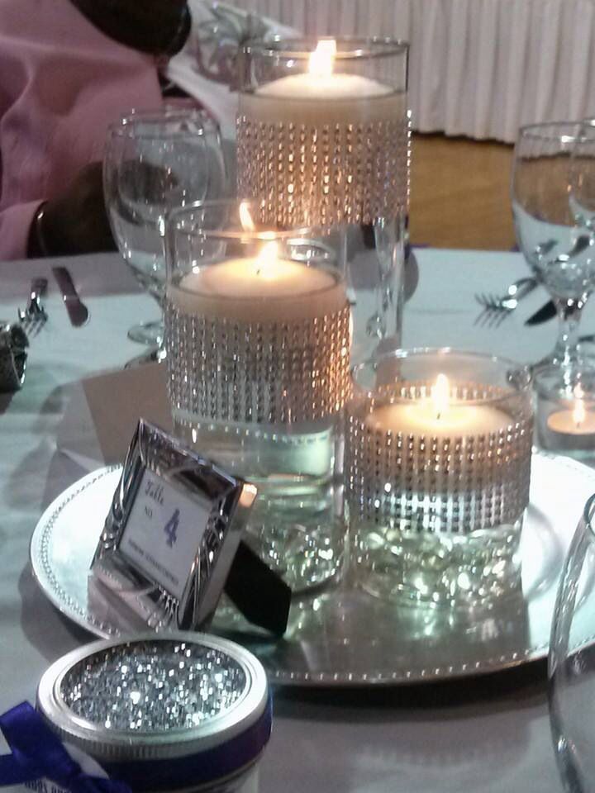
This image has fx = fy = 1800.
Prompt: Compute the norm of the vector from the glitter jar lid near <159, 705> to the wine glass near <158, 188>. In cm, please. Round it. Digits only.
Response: 56

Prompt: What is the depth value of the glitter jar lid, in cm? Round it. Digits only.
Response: 64

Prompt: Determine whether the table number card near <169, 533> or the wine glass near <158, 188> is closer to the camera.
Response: table number card

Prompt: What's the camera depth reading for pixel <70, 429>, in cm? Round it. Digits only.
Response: 104

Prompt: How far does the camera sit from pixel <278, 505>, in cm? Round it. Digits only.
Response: 84

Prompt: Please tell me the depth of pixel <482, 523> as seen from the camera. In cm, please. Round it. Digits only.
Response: 81

